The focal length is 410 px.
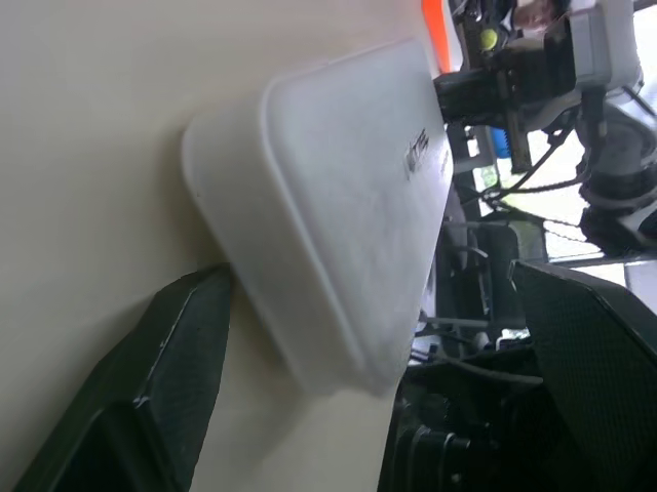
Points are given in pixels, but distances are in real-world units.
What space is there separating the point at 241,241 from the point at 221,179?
0.044ft

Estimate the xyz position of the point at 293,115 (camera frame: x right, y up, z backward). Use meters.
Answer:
(-0.007, 0.026, -0.080)

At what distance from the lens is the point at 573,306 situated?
75 mm

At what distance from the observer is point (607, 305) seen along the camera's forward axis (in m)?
0.068

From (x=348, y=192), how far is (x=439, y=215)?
9.4 centimetres

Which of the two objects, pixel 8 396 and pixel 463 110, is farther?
pixel 463 110

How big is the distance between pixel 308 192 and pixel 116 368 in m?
0.045

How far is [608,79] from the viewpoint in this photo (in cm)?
22.3

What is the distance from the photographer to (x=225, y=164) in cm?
7.9

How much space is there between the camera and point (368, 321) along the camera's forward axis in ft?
0.304

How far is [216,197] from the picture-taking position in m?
0.083

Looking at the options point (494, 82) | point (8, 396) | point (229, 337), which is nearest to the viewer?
point (8, 396)

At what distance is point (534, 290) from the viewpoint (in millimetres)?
90

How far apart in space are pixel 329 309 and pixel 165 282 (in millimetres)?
37

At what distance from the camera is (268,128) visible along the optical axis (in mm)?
76

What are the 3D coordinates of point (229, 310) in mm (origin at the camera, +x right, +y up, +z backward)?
(-22, -14, -90)

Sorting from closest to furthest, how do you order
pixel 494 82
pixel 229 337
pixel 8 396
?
pixel 8 396, pixel 229 337, pixel 494 82

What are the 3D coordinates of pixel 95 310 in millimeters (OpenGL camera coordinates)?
(-44, -12, -77)

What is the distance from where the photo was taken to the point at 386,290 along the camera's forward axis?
105mm

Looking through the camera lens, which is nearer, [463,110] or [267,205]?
[267,205]

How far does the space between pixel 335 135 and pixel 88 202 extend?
2.12 inches

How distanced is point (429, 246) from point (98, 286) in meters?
0.116

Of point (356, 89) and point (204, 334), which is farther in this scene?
point (356, 89)
